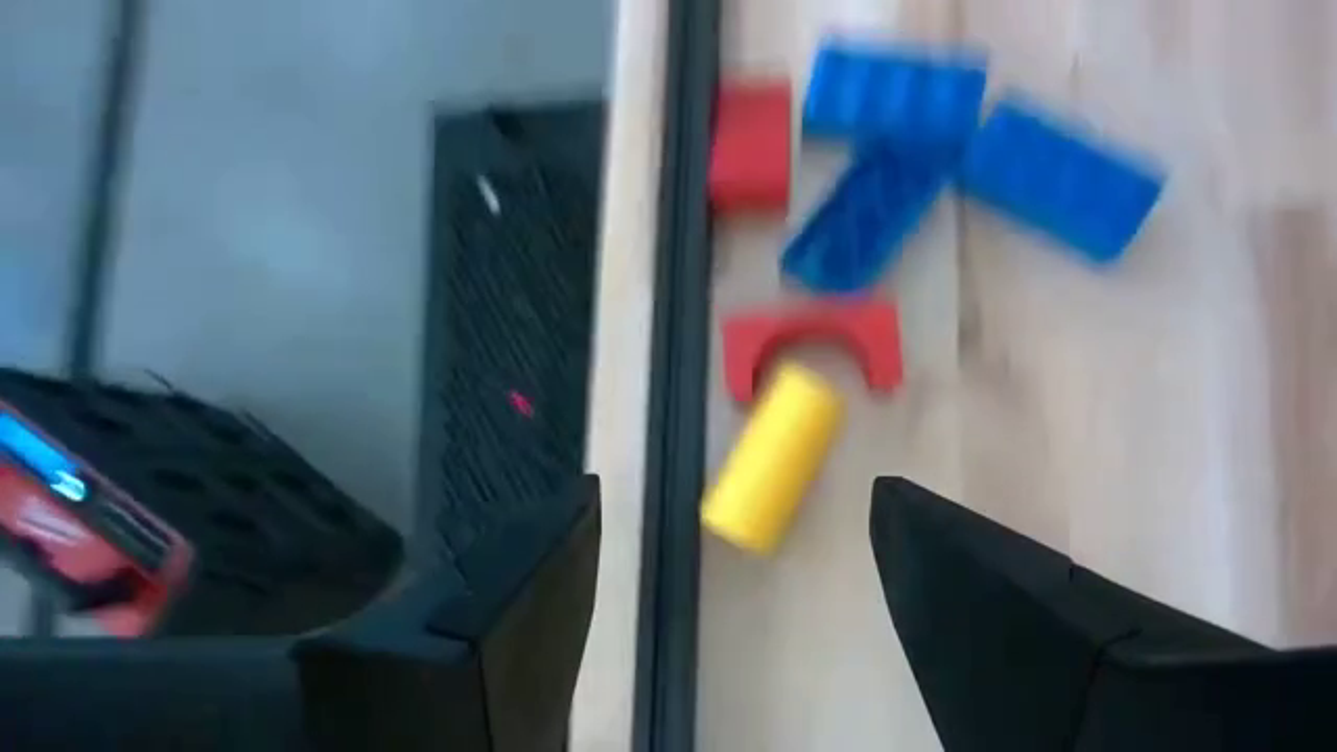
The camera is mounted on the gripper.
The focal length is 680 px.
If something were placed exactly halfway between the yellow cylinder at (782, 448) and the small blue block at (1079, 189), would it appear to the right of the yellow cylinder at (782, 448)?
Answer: yes
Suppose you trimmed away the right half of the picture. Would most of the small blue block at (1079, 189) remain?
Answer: no
